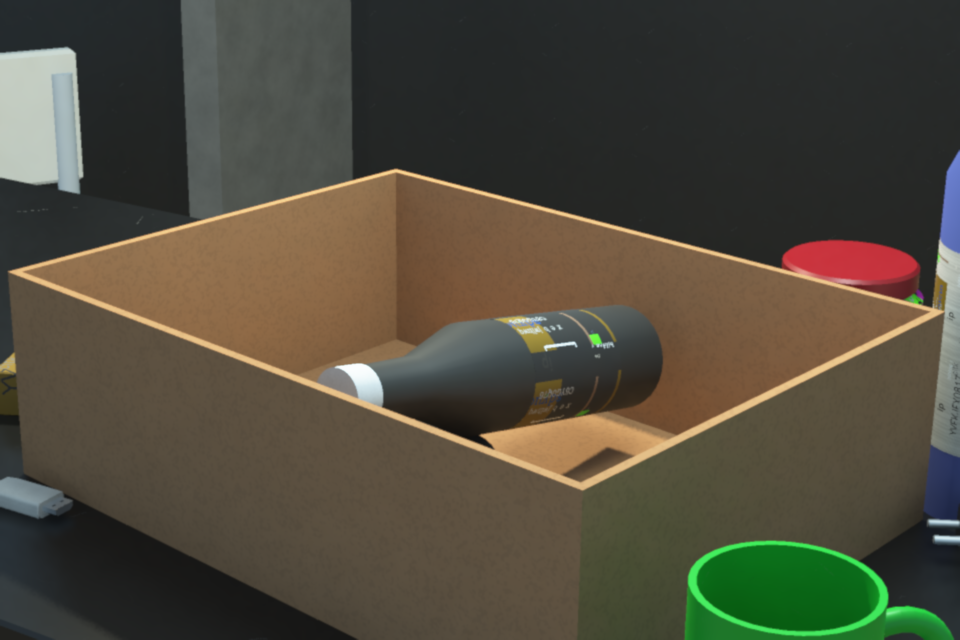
Which is further off, the surface at <544, 250> or the surface at <77, 334>?
The surface at <544, 250>.
Report the point-to-point distance between the surface at <836, 473> and the bottle at <515, 371>. Use centimeters.
Roughly 16.9 cm.
The surface at <519, 297> or the surface at <758, 477>, which one's closer?
The surface at <758, 477>.
How far away from the viewer does the bottle at <515, 371> sit (centimeters)?
Roughly 92.8 cm.
How far does the surface at <836, 473> lie from the point of view of this shot (centimeters)?
Roughly 89.2 cm.
